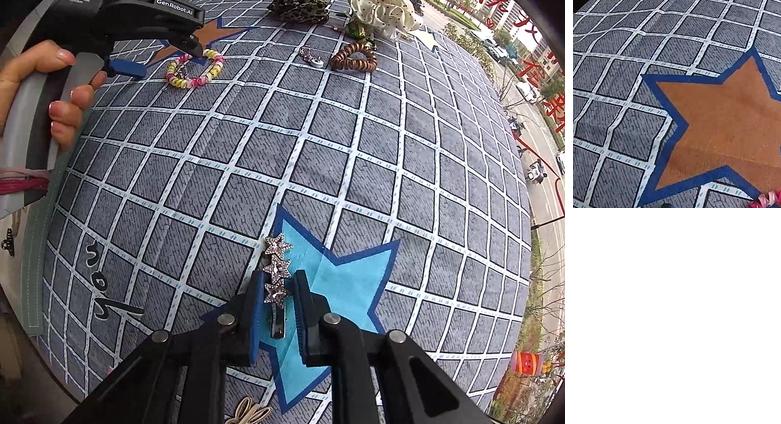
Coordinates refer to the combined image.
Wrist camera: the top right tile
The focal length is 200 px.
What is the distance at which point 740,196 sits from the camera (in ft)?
0.376

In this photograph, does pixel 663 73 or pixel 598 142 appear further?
pixel 663 73

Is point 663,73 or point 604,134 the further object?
point 663,73

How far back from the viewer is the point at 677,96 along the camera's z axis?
0.161 m

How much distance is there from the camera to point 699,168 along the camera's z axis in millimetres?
128

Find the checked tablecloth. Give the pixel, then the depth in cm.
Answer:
(587, 124), 15.7 cm

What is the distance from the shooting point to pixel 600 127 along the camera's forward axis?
0.507 ft

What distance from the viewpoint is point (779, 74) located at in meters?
0.163

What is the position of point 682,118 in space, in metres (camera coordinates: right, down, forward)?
(0.004, 0.011, 0.150)

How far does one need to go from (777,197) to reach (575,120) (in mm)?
170

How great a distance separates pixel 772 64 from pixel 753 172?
0.103 meters

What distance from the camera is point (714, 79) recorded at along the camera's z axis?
16.6 cm

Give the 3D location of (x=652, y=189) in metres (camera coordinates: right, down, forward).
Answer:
(-0.018, 0.054, 0.126)

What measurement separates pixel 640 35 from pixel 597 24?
0.299 ft

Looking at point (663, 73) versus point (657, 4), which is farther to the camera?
point (657, 4)

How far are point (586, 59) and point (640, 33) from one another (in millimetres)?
62

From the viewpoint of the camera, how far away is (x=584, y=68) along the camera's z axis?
0.634 feet

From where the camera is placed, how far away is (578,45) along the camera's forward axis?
213 millimetres
